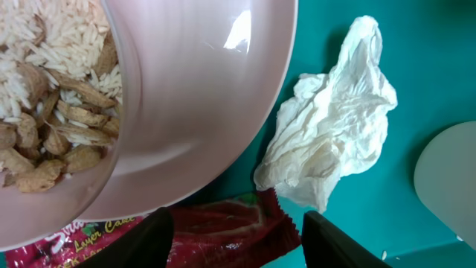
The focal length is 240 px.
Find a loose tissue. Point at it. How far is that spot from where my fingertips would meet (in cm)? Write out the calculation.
Where the fingertips would meet: at (236, 220), depth ≈ 9.5 cm
Loose tissue: at (335, 134), depth ≈ 11.3 cm
Ahead = object depth - fingertip depth = 11.3 - 9.5 = 1.8 cm
Right of the fingertips ≈ 4.6 cm
Down from the fingertips ≈ -3.4 cm
Straight-line distance = √(ahead² + right² + down²) = √(1.8² + 4.6² + (-3.4)²) = 6.0 cm
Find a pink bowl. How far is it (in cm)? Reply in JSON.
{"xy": [194, 97], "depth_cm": 12.0}
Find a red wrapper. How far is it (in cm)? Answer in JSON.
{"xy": [222, 222], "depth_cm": 11.0}
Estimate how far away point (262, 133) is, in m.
0.128
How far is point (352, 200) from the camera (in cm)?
14.4
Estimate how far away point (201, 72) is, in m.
0.117
